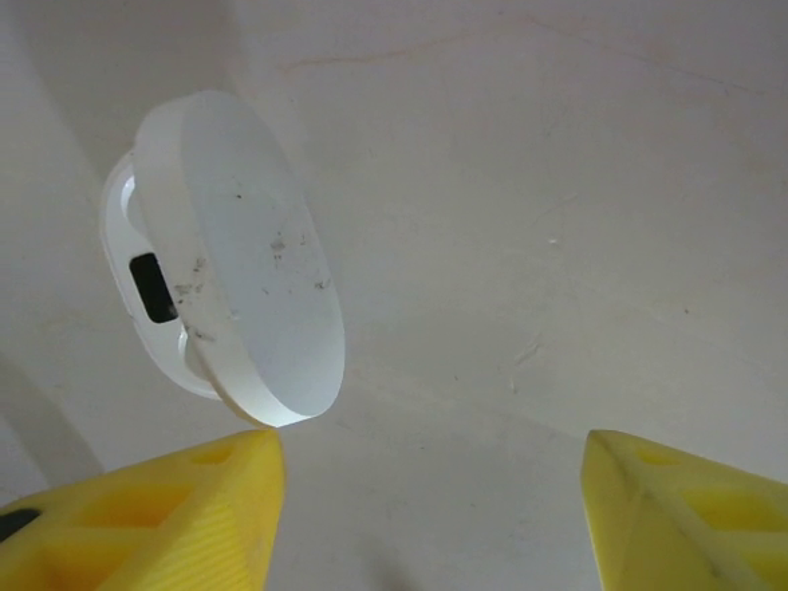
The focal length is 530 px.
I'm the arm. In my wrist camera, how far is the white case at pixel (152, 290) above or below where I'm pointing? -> Jog 1.6 centimeters up.
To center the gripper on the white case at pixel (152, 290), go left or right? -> Hmm, left.
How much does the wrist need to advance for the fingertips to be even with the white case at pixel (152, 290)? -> Roughly 3.2 centimeters.
